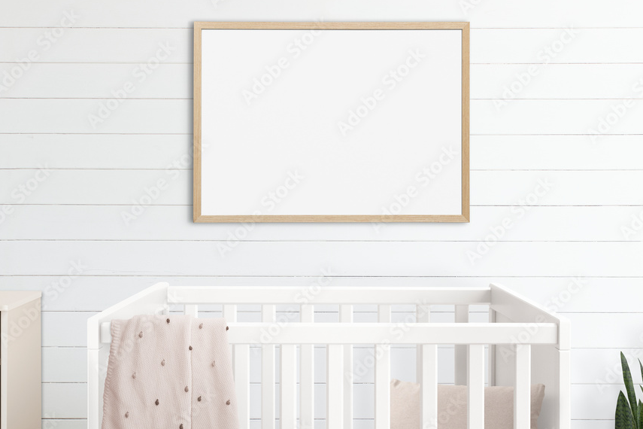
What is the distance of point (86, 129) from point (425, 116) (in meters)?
1.14

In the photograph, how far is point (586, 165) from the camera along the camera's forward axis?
1.81m

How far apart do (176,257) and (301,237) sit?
17.0 inches

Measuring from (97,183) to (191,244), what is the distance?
38 cm

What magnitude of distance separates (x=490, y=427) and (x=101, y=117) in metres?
1.52

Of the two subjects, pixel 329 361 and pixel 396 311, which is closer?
pixel 329 361

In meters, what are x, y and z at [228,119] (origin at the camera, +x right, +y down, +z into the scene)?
(-0.31, -0.32, 1.81)

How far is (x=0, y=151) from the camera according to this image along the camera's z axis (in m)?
1.82

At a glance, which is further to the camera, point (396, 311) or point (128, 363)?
point (396, 311)

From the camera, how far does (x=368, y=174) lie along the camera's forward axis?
1.82 metres

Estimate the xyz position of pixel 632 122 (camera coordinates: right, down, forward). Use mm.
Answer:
(1055, -313, 1807)

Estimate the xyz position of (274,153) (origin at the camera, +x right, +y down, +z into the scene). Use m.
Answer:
(-0.16, -0.20, 1.81)

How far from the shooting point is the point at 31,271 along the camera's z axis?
1825 mm

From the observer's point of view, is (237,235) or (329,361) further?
(237,235)

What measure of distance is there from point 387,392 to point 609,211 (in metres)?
1.15

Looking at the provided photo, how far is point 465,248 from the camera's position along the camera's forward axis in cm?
183

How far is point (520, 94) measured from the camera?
5.94 feet

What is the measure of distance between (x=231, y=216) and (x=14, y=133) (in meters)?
0.78

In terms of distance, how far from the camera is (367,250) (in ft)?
6.00

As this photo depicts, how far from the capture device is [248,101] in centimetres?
181

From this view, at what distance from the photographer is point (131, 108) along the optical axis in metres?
1.82
